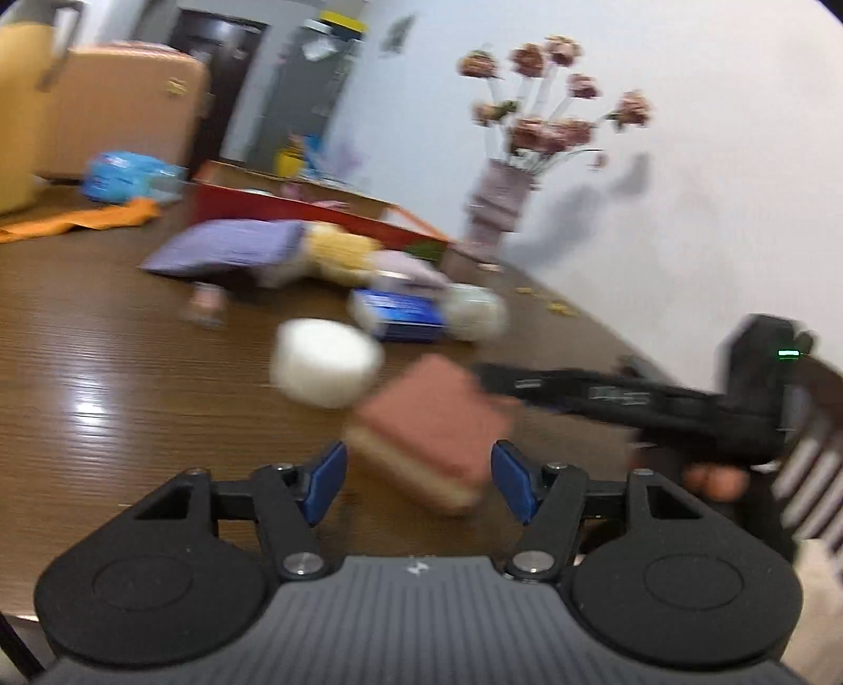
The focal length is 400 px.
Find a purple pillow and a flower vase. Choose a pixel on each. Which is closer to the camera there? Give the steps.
Purple pillow: pixel (206, 248), depth ~ 28.3 cm
Flower vase: pixel (496, 203), depth ~ 80.9 cm
Depths: 28.3 < 80.9
Answer: purple pillow
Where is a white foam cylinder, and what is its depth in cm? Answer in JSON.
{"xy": [326, 364], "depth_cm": 21.2}
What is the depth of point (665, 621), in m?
0.04
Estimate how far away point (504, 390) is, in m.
0.20
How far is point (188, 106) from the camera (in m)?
0.45
